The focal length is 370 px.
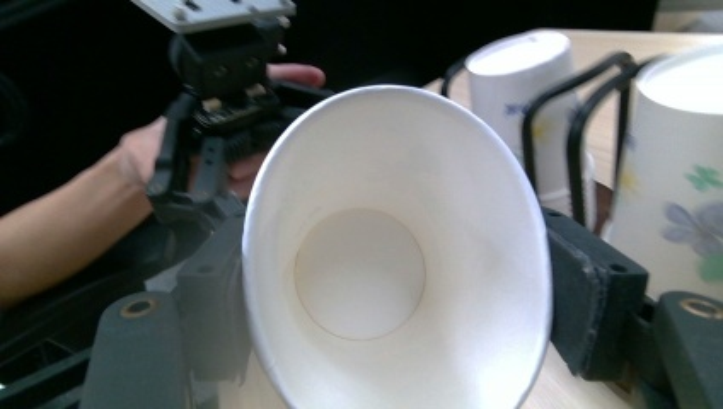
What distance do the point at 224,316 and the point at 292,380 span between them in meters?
0.02

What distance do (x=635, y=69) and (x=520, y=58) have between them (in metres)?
0.06

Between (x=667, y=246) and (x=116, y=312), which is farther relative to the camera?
(x=667, y=246)

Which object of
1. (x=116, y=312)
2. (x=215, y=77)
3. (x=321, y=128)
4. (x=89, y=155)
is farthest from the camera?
(x=89, y=155)

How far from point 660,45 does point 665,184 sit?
441 millimetres

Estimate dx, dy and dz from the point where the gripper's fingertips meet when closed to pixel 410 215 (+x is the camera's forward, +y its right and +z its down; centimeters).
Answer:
(1.7, 0.8, -0.5)

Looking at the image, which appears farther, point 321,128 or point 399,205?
point 399,205

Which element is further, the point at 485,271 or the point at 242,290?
the point at 485,271

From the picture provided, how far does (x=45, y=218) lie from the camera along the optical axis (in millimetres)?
318

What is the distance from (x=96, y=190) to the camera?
0.30m

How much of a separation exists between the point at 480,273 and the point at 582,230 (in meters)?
0.03

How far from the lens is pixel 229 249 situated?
75 millimetres

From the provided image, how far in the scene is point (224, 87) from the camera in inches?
8.10

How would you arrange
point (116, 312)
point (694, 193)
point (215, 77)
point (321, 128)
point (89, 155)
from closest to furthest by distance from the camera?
point (116, 312) → point (321, 128) → point (694, 193) → point (215, 77) → point (89, 155)

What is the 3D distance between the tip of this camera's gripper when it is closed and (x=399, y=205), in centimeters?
1.9

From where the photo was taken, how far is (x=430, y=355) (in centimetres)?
10.4

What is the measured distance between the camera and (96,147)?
946mm

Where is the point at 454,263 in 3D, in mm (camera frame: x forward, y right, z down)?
(116, 30, 18)

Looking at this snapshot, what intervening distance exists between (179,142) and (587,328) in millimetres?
194

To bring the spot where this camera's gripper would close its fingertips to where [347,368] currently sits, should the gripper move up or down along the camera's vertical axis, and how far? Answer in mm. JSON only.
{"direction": "down", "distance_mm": 35}

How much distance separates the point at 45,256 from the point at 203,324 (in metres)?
0.37

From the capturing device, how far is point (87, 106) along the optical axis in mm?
902

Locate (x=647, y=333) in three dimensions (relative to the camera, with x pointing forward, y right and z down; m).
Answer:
(0.064, 0.050, 0.022)

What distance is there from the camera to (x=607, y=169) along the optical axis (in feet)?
0.97

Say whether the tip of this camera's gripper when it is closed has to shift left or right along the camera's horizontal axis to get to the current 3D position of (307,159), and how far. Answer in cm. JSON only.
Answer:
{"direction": "left", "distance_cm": 2.2}

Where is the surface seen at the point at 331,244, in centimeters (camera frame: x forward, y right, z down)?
(13.8, -1.0, 1.5)

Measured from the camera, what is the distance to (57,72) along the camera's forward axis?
2.792ft
